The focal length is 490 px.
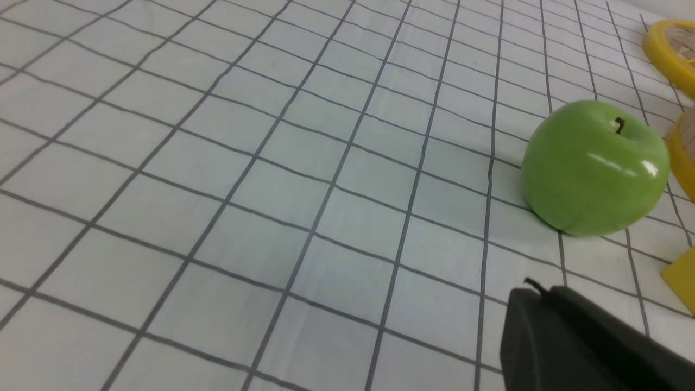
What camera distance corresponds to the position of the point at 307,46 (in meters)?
0.385

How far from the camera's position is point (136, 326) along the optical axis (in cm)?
20.6

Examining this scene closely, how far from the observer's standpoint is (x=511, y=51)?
18.59 inches

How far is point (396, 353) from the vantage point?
8.93 inches

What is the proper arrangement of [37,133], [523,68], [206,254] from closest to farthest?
[206,254] < [37,133] < [523,68]

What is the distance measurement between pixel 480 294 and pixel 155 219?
172 mm

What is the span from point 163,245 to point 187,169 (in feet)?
0.171

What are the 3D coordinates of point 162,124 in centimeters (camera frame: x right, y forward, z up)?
(-11.0, 28.7, 4.5)

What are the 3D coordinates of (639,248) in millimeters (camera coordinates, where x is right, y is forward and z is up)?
(189, 322, -31)

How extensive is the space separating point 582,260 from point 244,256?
20.3cm

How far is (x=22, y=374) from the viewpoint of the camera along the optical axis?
18.3 cm

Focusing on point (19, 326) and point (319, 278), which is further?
point (319, 278)

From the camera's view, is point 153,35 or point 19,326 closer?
point 19,326

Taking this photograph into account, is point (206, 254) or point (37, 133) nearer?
point (206, 254)

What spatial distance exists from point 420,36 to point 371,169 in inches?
7.73

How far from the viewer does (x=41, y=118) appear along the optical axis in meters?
0.267

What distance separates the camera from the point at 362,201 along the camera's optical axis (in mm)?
287

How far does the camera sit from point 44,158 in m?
0.250

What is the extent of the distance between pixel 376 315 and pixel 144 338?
103mm

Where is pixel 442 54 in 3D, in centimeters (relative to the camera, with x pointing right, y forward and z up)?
(8.1, 43.5, 13.0)

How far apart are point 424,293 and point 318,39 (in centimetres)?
23.8

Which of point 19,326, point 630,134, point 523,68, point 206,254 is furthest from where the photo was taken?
point 523,68

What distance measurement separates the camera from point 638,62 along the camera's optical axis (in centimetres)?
53.6
